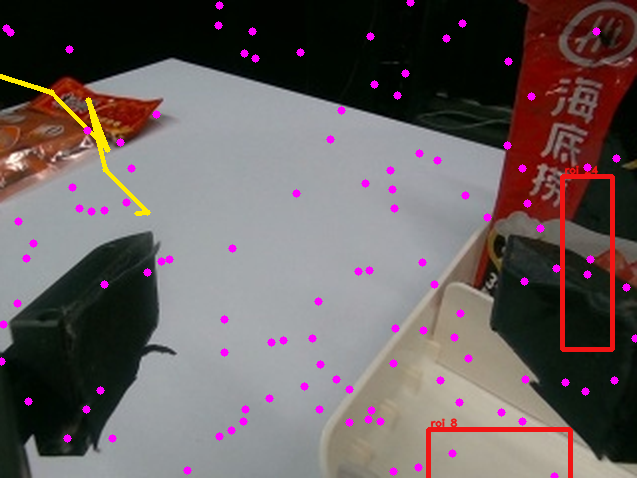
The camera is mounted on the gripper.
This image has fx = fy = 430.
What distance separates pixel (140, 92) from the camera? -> 58.5 centimetres
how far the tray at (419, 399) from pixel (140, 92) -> 54.8 centimetres
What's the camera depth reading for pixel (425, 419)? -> 22.2 centimetres
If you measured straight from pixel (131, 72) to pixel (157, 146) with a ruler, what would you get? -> 27.6 centimetres
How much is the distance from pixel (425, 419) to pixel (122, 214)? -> 28.2 centimetres
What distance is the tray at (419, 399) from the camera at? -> 23.0 centimetres
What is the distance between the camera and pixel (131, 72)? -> 65.1 centimetres
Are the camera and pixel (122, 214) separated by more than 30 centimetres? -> yes
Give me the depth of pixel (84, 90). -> 55.0 centimetres
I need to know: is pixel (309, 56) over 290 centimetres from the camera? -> no
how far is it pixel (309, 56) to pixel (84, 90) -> 114.9 centimetres
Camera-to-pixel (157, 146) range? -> 45.8 centimetres
